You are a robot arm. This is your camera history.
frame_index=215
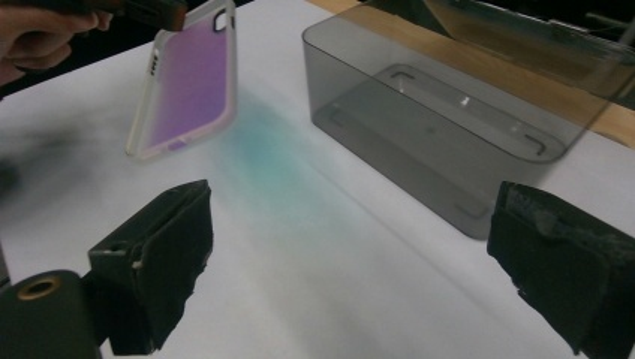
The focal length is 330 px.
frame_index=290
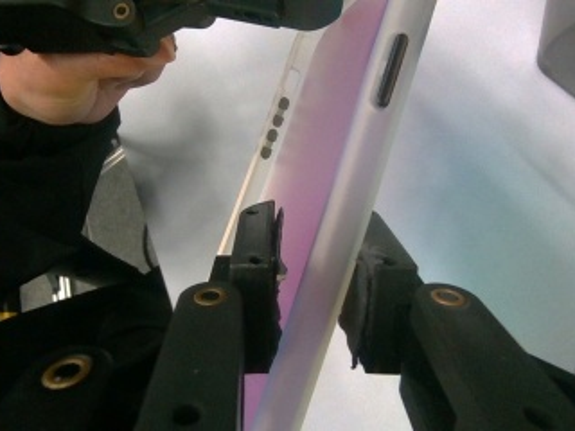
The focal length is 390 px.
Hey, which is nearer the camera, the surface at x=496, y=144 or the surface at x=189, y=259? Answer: The surface at x=496, y=144 is closer.
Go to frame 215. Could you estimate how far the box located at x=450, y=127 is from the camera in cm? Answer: Around 21.7 cm.
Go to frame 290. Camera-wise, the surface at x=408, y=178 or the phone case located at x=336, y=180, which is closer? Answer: Closer: the phone case located at x=336, y=180
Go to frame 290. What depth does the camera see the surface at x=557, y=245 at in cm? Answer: Depth: 21.4 cm.
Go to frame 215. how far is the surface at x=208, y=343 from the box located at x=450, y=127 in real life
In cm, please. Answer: 22.3 cm
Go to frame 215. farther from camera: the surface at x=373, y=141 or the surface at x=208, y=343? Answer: I'd go with the surface at x=373, y=141.
